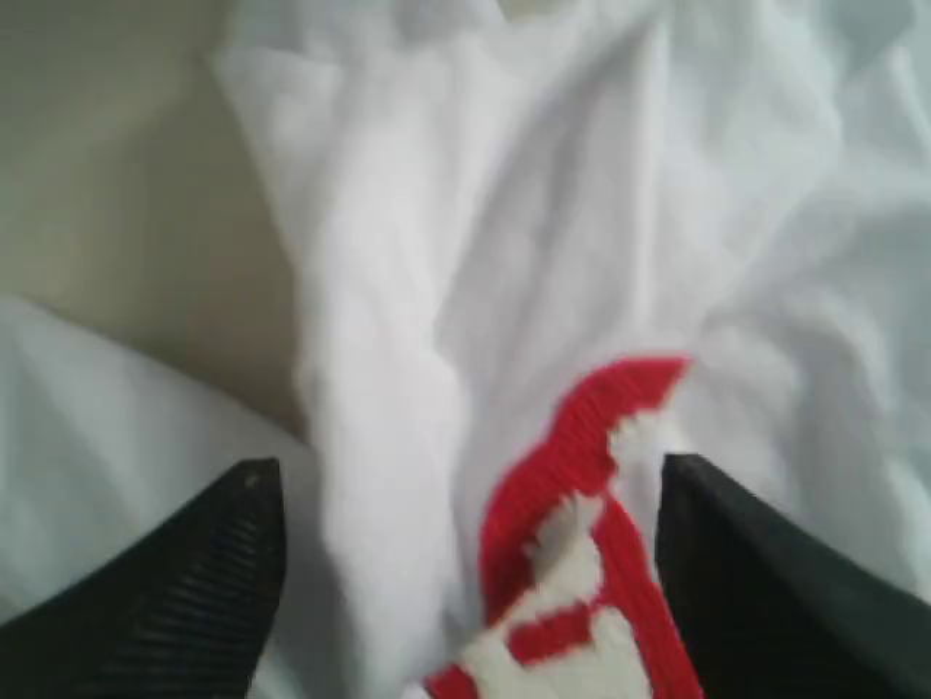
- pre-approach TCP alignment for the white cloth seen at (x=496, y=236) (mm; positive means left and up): [-7, 26]
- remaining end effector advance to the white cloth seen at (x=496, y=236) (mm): 81
